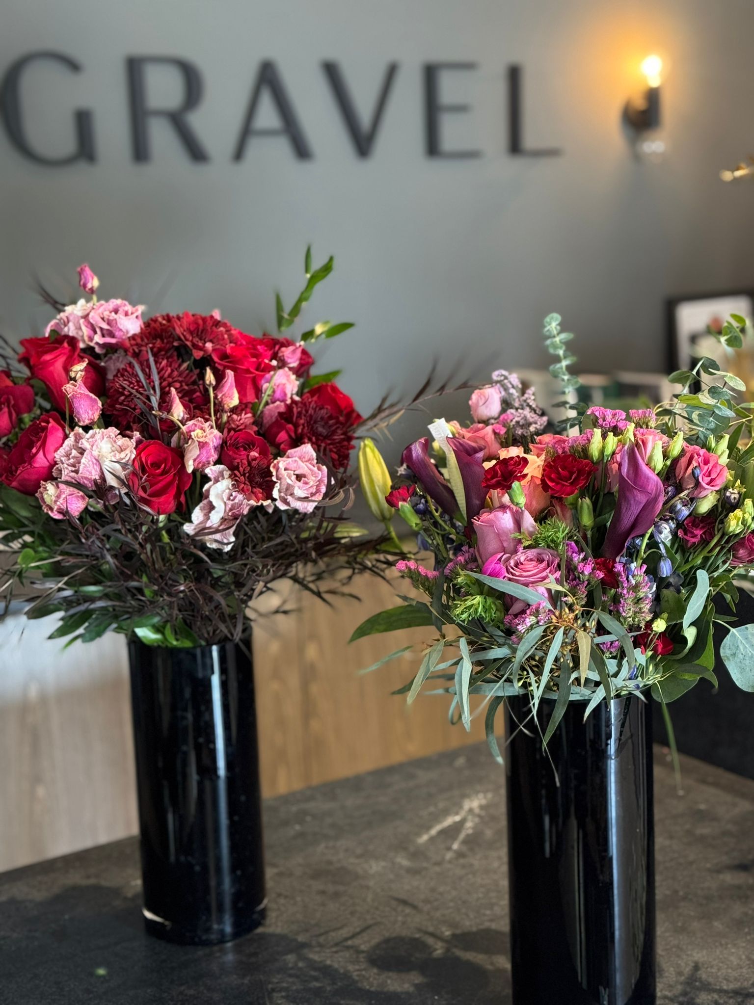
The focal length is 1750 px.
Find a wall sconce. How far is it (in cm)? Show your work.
Pixel: (646, 112)
Opposite edges: (644, 158), (650, 55)
Size in pixels = √((650 − 644)² + (158 − 55)²) = 103 px
Actual size ≈ 22.7 cm
Distance = focal length × actual size / size in pixels = 1750 × 22.7 / 103 = 385.7 cm
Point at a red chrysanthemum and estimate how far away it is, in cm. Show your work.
Pixel: (136, 392)
Opposite edges: (105, 405), (200, 378)
Size in pixels = √((200 − 105)² + (405 − 378)²) = 99 px
Actual size ≈ 8.0 cm
Distance = focal length × actual size / size in pixels = 1750 × 8.0 / 99 = 141.4 cm
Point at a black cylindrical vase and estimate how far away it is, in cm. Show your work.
Pixel: (198, 792)
Opposite edges: (189, 650), (207, 943)
Size in pixels = √((207 − 189)² + (943 − 650)²) = 294 px
Actual size ≈ 25.3 cm
Distance = focal length × actual size / size in pixels = 1750 × 25.3 / 294 = 150.6 cm
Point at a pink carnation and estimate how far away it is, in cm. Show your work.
Pixel: (98, 323)
Opposite edges: (47, 326), (141, 320)
Size in pixels = √((141 − 47)² + (326 − 320)²) = 94 px
Actual size ≈ 7.9 cm
Distance = focal length × actual size / size in pixels = 1750 × 7.9 / 94 = 147.1 cm
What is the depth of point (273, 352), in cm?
149.0
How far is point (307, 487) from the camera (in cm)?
138.7
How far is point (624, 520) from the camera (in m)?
1.246
